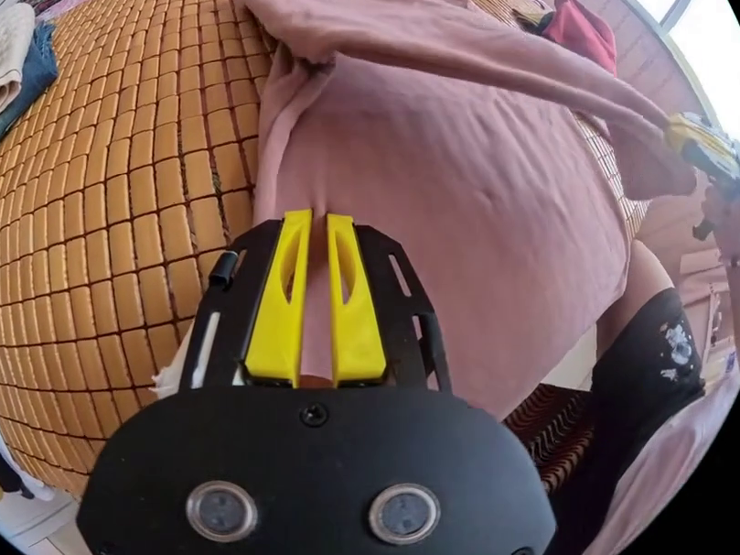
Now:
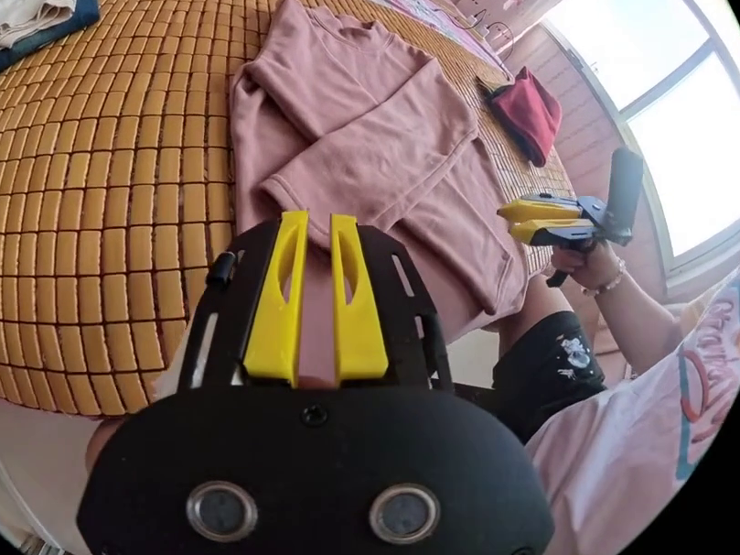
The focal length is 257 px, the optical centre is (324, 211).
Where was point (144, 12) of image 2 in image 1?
[101, 49]
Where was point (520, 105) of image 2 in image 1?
[572, 34]
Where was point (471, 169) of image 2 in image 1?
[551, 122]
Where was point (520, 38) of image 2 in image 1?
out of view
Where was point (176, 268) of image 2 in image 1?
hidden
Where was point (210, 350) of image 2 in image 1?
on the gripper
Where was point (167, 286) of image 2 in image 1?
hidden
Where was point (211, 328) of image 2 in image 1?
on the gripper
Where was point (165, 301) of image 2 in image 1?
hidden
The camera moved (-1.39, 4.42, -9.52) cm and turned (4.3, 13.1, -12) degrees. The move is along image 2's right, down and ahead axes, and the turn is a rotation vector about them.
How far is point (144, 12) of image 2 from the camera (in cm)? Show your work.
Match in image 1: (101, 49)
Lens distortion: too large to triangulate
Depth: about 27.4 cm
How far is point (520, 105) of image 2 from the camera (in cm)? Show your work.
Match in image 1: (572, 34)
Lens distortion: too large to triangulate
Depth: about 57.7 cm
